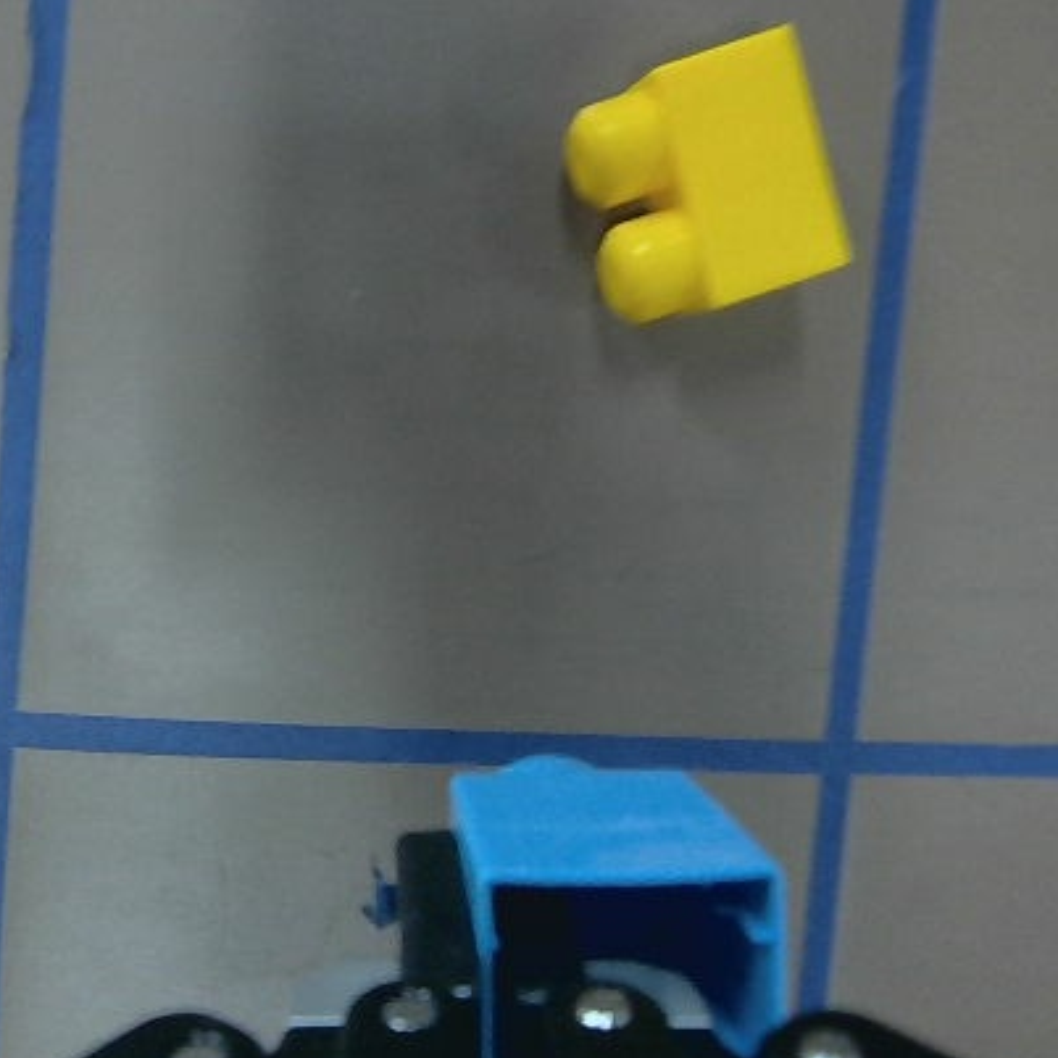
Between the blue block located at [614, 909] and the yellow block located at [719, 211], the object deeper in the scene is the yellow block.
The true width of the yellow block located at [719, 211] is 0.060 meters.
